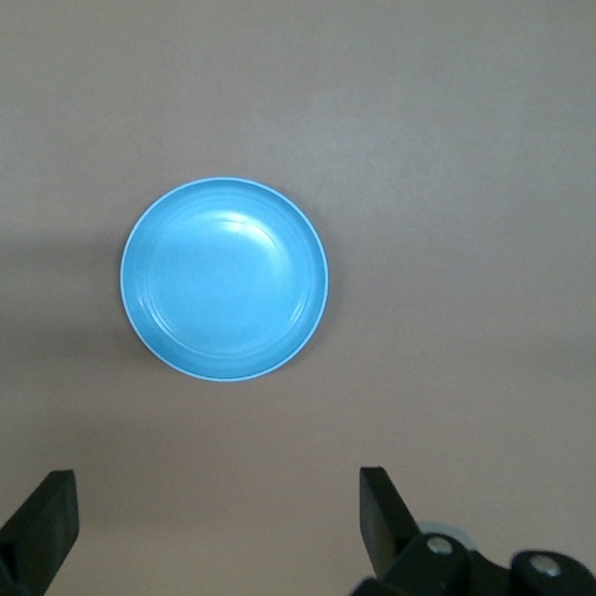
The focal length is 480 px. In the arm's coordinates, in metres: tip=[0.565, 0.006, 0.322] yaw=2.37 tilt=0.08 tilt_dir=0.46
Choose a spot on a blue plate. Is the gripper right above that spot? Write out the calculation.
Blue plate: pixel (225, 270)
Where the gripper would land: (245, 299)
Offset right in the picture ≈ -0.019 m
Offset up in the picture ≈ 0.029 m
Picture right, in the arm's axes = (cos(yaw), sin(yaw)) = (cos(2.37), sin(2.37)) = (-0.717, 0.697)
Picture up, in the arm's axes = (-sin(yaw), cos(yaw)) = (-0.697, -0.717)
Move = offset right · picture right + offset up · picture up = -0.019 · (-0.717, 0.697) + 0.029 · (-0.697, -0.717) = (-0.007, -0.034) m
Goal = tip + move = (0.565, 0.006) + (-0.007, -0.034) = (0.558, -0.028) m
Length of the move = √((-0.007)² + (-0.034)²) = 0.035 m
Lined up (within 0.02 m)? 0.035 ≥ 0.02, so no
